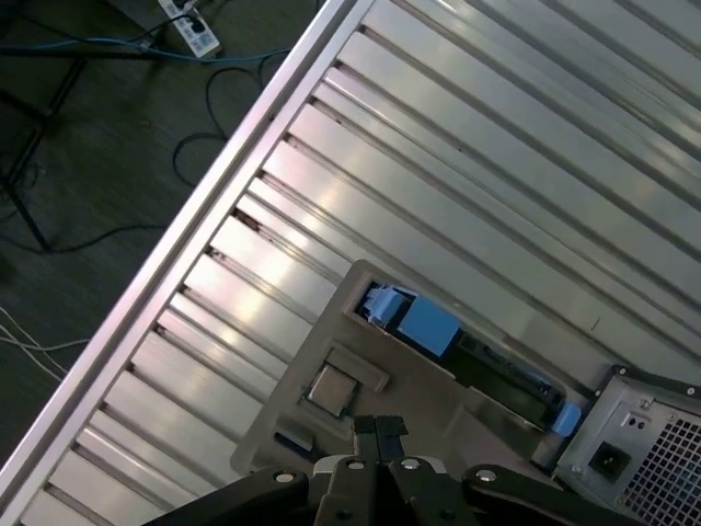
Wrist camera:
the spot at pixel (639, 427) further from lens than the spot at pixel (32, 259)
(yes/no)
no

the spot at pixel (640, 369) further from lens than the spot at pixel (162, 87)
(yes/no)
no

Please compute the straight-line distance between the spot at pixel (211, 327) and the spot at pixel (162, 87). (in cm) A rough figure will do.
109

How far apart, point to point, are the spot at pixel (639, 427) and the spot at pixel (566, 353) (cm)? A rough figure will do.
8

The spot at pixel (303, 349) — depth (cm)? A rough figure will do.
37

